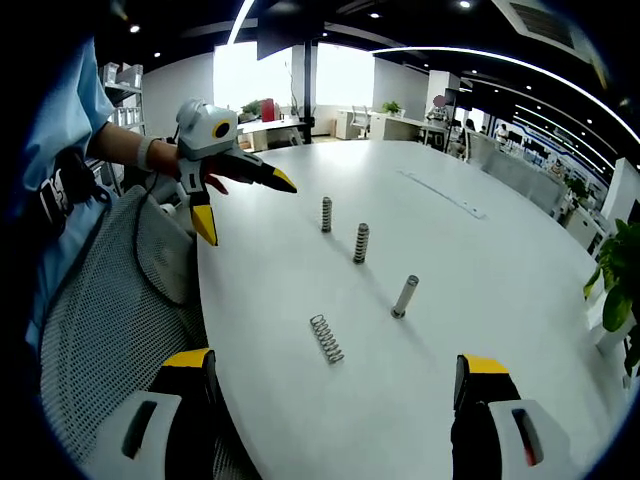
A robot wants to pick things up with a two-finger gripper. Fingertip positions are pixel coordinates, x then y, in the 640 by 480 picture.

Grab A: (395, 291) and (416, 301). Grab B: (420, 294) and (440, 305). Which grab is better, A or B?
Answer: A

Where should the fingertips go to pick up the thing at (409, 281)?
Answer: [[391, 292], [418, 305]]

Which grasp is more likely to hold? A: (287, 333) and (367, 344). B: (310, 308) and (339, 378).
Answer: B

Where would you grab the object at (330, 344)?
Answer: [[311, 311], [345, 372]]

